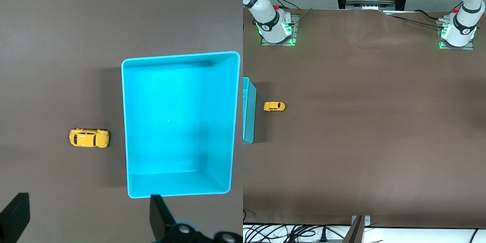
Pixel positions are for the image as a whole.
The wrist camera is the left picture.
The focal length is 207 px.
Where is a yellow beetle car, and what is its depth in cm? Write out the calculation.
Location: (88, 139)
Opposite edges: (68, 137), (109, 138)
Apparent size = √((109 - 68)² + (138 - 137)²) = 41 px
True size ≈ 10.7 cm
Distance = focal length · true size / apparent size = 207 · 10.7 / 41 = 54.0 cm
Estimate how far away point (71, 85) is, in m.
0.536
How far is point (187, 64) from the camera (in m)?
0.513
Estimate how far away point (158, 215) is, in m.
0.124
